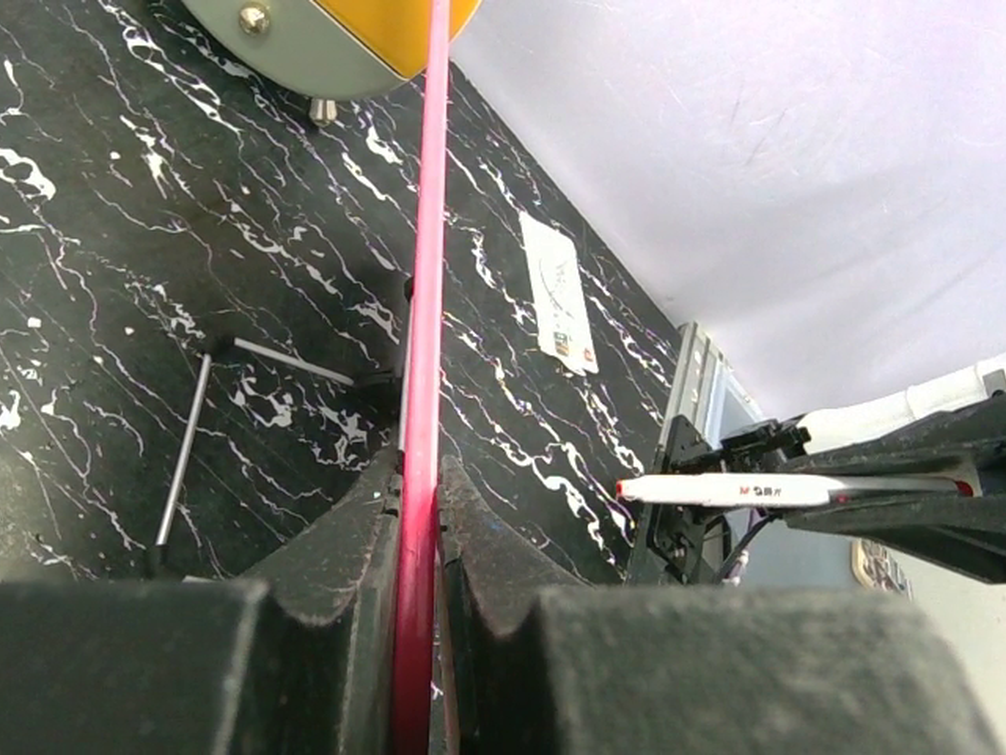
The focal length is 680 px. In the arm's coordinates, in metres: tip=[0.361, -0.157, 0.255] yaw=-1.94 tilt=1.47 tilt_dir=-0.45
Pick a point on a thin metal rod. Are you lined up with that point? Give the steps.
Thin metal rod: pixel (197, 401)
Where the gripper would land if it went straight down: (79, 641)
Gap right in the picture: about 0.029 m
Gap up in the picture: about 0.136 m
Picture right, in the arm's axes = (cos(yaw), sin(yaw)) = (cos(-1.94), sin(-1.94)) = (-0.361, -0.933)
Picture up, in the arm's axes = (-sin(yaw), cos(yaw)) = (0.933, -0.361)
Move = gap right * picture right + gap up * picture up = 0.029 * (-0.361, -0.933) + 0.136 * (0.933, -0.361) = (0.116, -0.076) m
Target = tip + move = (0.361, -0.157) + (0.116, -0.076) = (0.477, -0.233) m
Length of the move = sqrt(0.116^2 + (-0.076)^2) = 0.139 m
Lined up (within 0.02 m)? 0.139 >= 0.02, so no
